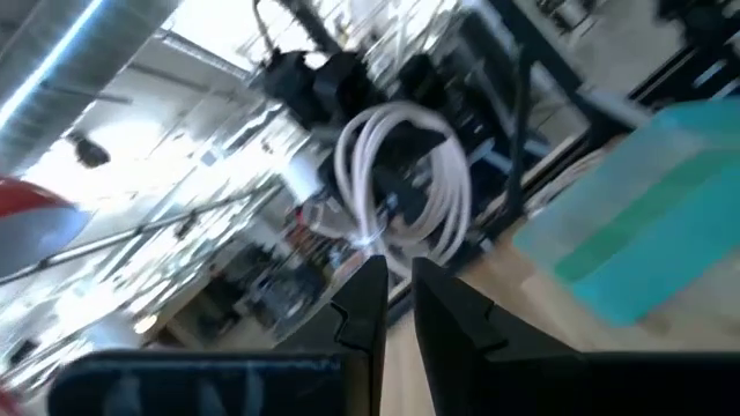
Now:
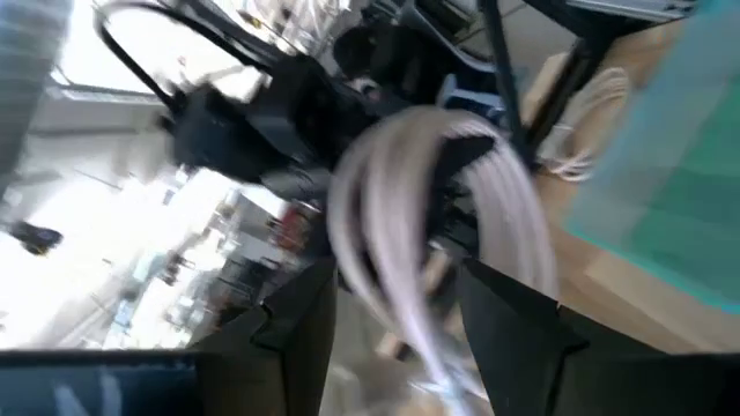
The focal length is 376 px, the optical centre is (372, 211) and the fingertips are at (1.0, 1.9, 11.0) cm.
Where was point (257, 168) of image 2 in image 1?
[309, 116]
